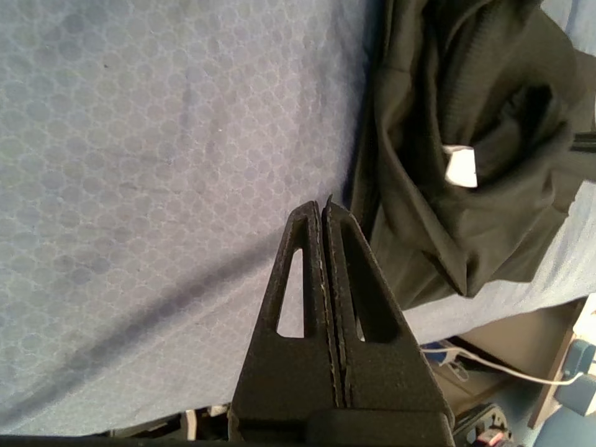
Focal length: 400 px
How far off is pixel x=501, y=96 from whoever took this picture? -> 25.2 cm.
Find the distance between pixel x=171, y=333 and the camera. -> 19.7 cm.
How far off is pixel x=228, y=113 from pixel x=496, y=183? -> 17.8 cm.
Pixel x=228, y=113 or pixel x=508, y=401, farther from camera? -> Pixel x=508, y=401.
